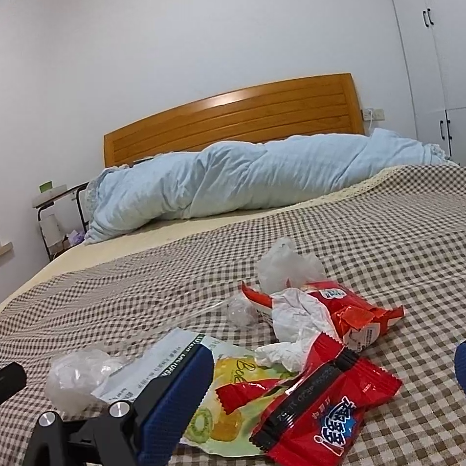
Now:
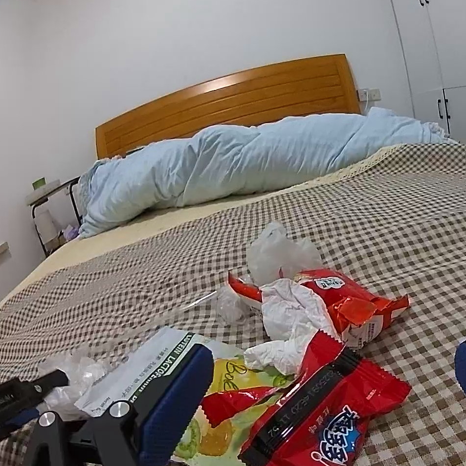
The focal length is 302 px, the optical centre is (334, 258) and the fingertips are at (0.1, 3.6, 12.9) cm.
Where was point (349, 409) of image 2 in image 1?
[347, 399]
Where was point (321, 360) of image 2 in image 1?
[324, 358]
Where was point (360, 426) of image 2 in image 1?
[357, 415]
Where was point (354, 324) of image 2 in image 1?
[354, 329]
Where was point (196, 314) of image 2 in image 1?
[207, 319]
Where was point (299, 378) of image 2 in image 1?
[304, 373]
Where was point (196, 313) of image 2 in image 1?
[208, 318]
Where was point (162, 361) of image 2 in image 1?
[174, 358]
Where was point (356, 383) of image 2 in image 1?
[354, 378]
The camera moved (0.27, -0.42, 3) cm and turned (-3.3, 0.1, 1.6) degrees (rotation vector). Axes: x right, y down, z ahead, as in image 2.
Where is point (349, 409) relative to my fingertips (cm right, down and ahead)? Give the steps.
Match in image 1: (347, 399)
Lens distortion: large, but it has little effect on this depth
Without the rotation = (347, 399) rotated by (3.3, -0.1, -1.6) degrees = (350, 378)
Disparity in y = 378 - 409 = -31 px
Pixels from centre = 378 - 258 = 120 px
Depth = (focal length × move down - pixels from centre × move ahead) / disparity = (302 × (-0.42) - 120 × 3) / (-31) = (-126.84 - 360) / (-31) = -486.84 / (-31) = 15.7 cm
Right of the camera ≈ 0.8 cm
Down from the camera ≈ 8.6 cm
Offset = (right, down, depth) - fingertips = (0.8, 8.6, 15.7) - (0.1, 3.6, 12.9) = (0.7, 5.0, 2.8) cm
Between the fingers? no
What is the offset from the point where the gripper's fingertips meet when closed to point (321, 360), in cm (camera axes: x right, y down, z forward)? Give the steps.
Match in image 1: (324, 358)
Lens distortion: small
Without the rotation = (324, 358) rotated by (3.3, -0.1, -1.6) degrees = (326, 339)
Disparity in y = 339 - 360 = -21 px
Pixels from centre = 339 - 258 = 81 px
Depth = (focal length × move down - pixels from centre × move ahead) / disparity = (302 × (-0.42) - 81 × 3) / (-21) = (-126.84 - 243) / (-21) = -369.84 / (-21) = 17.6 cm
Right of the camera ≈ -0.8 cm
Down from the camera ≈ 6.2 cm
Offset = (right, down, depth) - fingertips = (-0.8, 6.2, 17.6) - (0.1, 3.6, 12.9) = (-0.9, 2.6, 4.7) cm
Between the fingers? no
